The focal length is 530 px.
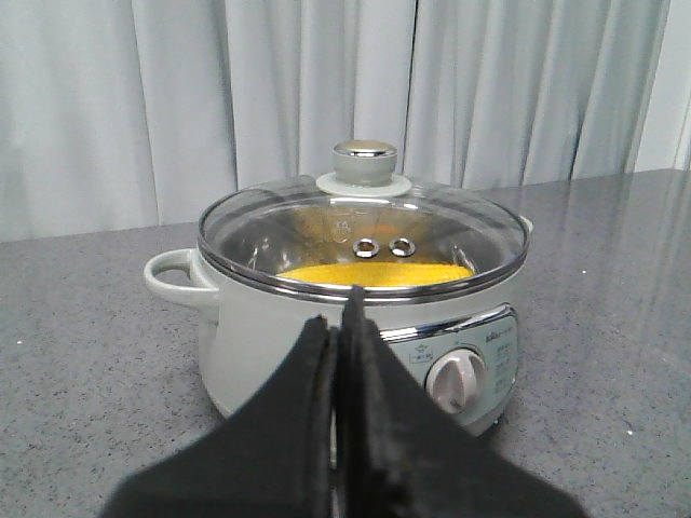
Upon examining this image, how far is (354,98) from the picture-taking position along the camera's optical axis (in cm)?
83.2

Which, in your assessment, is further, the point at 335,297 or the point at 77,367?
the point at 77,367

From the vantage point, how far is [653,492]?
1.121 ft

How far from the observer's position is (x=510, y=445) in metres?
0.380

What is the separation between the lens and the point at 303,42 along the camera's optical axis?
758 mm

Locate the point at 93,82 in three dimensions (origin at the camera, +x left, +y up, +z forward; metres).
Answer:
(0.324, 0.196, 0.685)

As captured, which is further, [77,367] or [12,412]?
[77,367]

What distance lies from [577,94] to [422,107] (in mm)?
321

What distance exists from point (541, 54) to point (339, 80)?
14.57 inches

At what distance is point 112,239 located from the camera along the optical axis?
732 mm

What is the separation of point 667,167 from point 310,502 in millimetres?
1290

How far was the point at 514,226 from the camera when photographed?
373 millimetres

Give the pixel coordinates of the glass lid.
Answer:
(362, 231)

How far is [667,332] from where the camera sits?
0.525 metres

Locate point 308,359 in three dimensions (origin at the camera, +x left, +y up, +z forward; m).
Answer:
(0.007, -0.024, 0.101)

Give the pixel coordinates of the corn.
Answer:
[378,275]

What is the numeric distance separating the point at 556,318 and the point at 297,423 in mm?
527

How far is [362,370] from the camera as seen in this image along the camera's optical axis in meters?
0.097

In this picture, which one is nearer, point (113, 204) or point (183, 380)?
point (183, 380)
